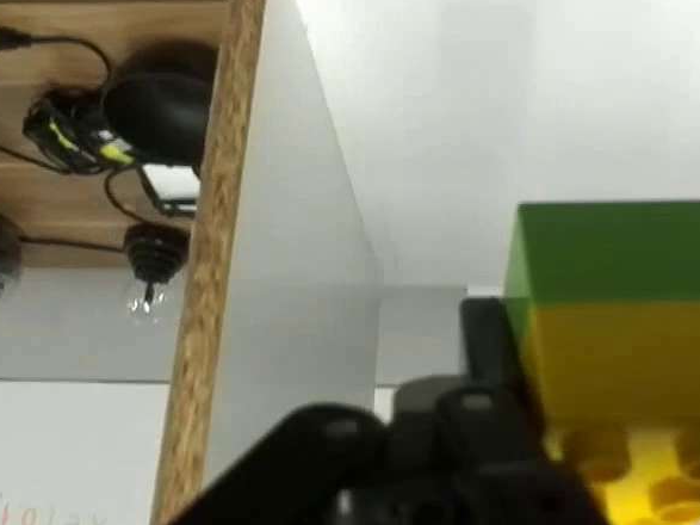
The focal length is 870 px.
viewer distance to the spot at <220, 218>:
23 centimetres
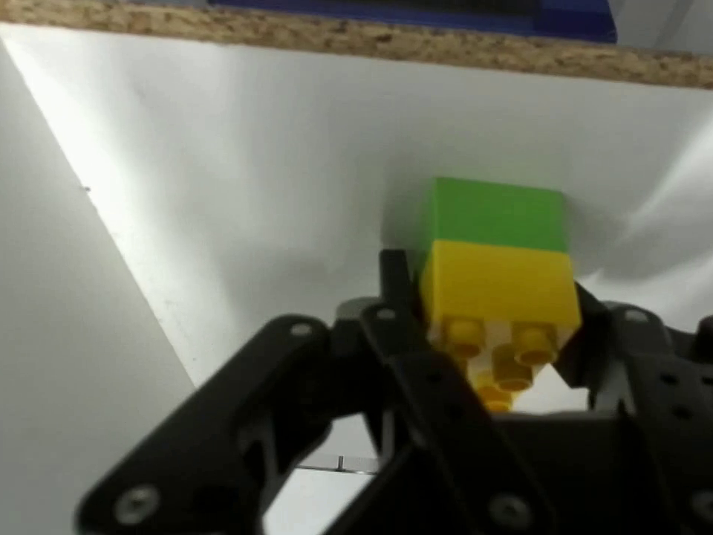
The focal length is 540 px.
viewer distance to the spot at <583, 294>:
14 centimetres
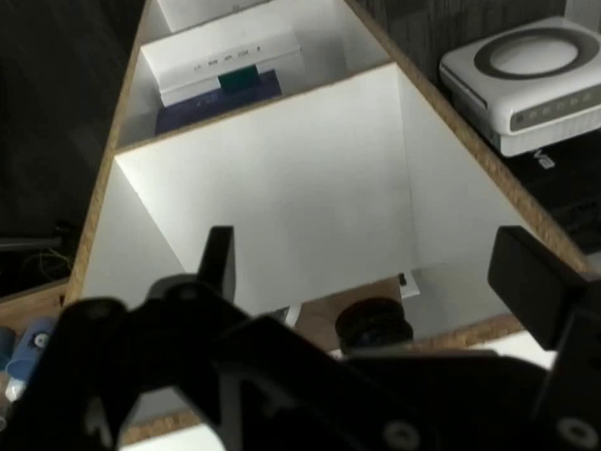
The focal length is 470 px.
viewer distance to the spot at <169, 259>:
51 centimetres
